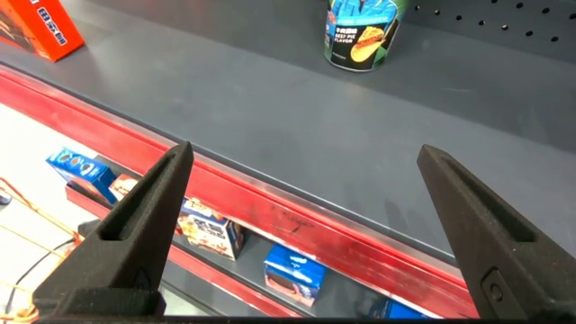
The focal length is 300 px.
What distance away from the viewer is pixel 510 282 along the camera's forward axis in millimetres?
73

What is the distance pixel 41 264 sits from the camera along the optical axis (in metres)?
1.035

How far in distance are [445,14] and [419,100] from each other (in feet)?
0.458

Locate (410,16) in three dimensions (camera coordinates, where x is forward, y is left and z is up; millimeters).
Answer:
(383, -161, 191)

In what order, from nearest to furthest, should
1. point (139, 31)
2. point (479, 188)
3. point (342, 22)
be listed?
point (479, 188), point (342, 22), point (139, 31)

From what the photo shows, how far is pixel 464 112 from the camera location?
306 mm

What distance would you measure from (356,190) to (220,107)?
151 mm

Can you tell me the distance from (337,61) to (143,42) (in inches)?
8.93

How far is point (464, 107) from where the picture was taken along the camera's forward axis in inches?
12.24

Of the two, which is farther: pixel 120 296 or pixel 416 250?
pixel 416 250

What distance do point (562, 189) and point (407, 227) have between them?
15.5cm

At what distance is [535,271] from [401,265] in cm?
16.9

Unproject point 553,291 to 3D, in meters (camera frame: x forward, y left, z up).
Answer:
(0.064, -0.058, -0.028)

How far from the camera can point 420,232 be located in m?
0.224

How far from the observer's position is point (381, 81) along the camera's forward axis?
1.068 feet

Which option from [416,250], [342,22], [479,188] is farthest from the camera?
[342,22]

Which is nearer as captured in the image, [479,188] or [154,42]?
[479,188]

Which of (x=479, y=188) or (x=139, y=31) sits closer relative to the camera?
(x=479, y=188)

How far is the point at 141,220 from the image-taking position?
8.2cm

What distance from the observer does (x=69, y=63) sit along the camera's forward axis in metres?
0.315

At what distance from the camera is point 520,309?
70 mm

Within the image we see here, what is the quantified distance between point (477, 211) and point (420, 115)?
0.770 ft

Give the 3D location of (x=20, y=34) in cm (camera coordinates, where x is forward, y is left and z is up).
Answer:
(29.8, 27.3, 13.1)
